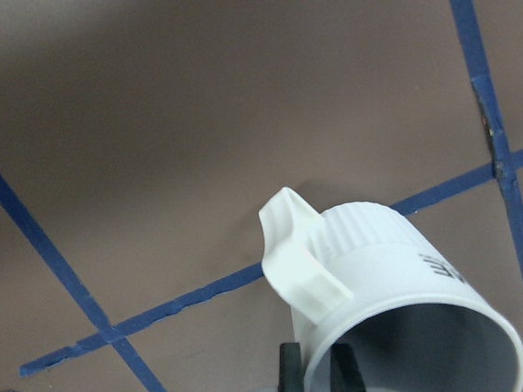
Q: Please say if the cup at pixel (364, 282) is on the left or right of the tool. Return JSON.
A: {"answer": "right"}
